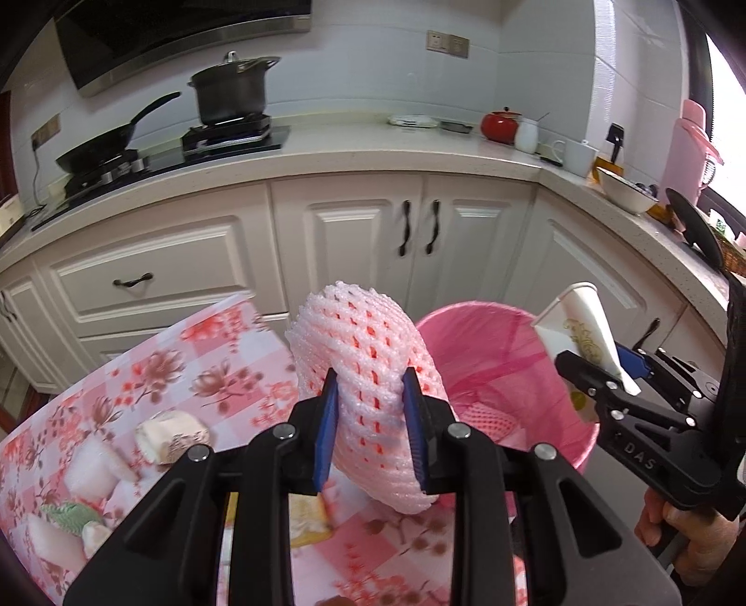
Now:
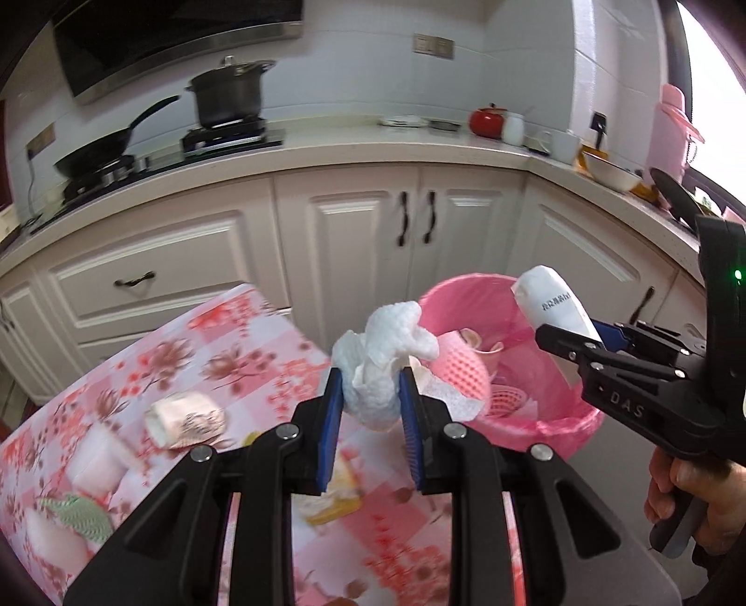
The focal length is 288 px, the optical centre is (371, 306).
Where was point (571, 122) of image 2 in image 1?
[587, 132]
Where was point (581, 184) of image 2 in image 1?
[593, 202]
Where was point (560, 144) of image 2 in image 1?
[574, 155]
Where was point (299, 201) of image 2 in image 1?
[297, 208]
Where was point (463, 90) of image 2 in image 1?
[477, 91]
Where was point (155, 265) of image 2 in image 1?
[152, 267]
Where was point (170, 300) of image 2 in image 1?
[168, 301]
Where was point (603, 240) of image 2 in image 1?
[612, 263]
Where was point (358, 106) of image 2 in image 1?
[367, 104]
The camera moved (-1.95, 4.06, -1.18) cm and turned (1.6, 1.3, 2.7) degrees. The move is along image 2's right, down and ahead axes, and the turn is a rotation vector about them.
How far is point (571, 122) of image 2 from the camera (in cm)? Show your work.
In image 1: (587, 132)
Lens distortion: too large to triangulate
Estimated depth ≈ 56.4 cm
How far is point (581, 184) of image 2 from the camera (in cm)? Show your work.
In image 1: (593, 202)
Lens distortion: too large to triangulate
Estimated depth ≈ 41.7 cm
